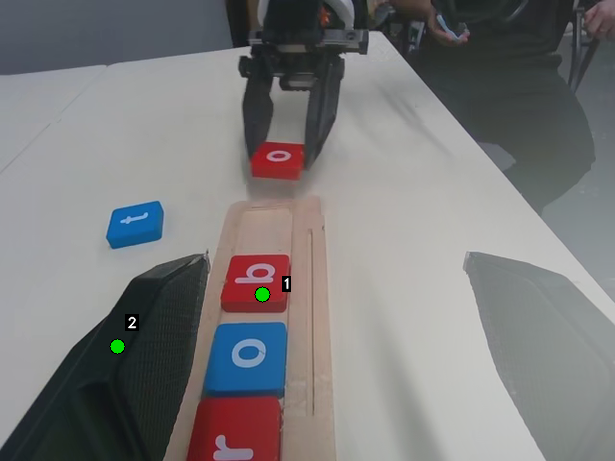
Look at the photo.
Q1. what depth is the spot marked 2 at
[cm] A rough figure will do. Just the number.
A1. 6

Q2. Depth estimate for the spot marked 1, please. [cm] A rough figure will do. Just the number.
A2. 18

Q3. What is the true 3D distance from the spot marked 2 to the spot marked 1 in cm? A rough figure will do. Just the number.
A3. 12

